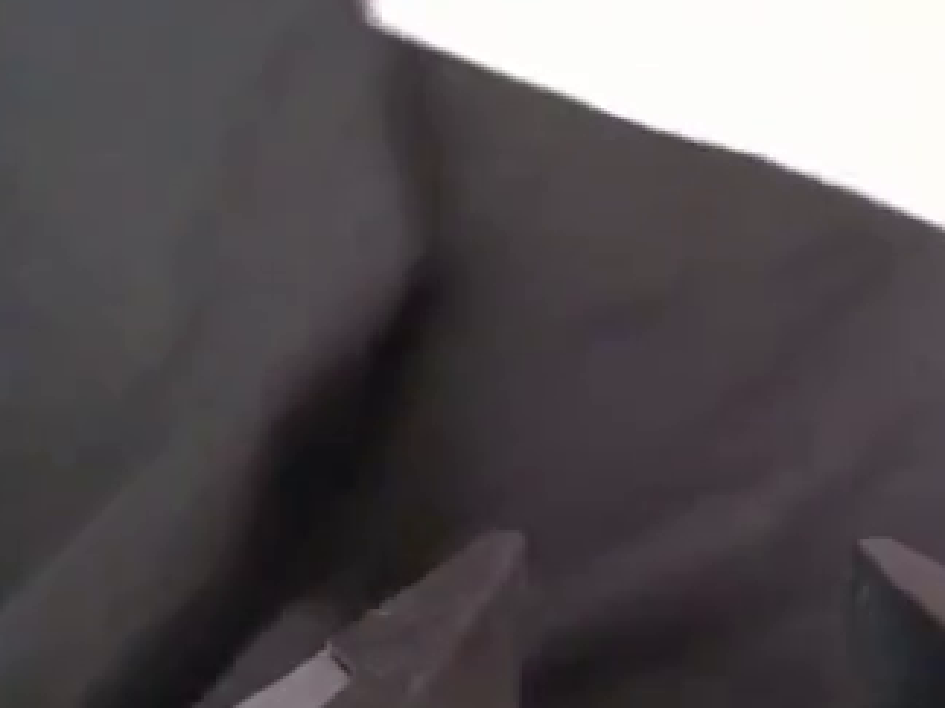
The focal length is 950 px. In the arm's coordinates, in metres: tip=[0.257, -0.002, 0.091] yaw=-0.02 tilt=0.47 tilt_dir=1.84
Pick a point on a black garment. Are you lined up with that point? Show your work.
Black garment: pixel (625, 354)
Going straight down, the gripper lands at: (706, 546)
Gap right in the picture ≈ -0.016 m
Gap up in the picture ≈ 0.040 m
Picture right, in the arm's axes = (cos(yaw), sin(yaw)) = (cos(-0.02), sin(-0.02)) = (1.000, -0.020)
Picture up, in the arm's axes = (-sin(yaw), cos(yaw)) = (0.020, 1.000)
Move = gap right × picture right + gap up × picture up = -0.016 × (1.000, -0.020) + 0.040 × (0.020, 1.000) = (-0.015, 0.040) m
Target = tip + move = (0.257, -0.002) + (-0.015, 0.040) = (0.242, 0.038) m
Distance to move = √((-0.015)² + 0.040²) = 0.043 m
Lined up (within 0.02 m)? 0.043 ≥ 0.02, so no
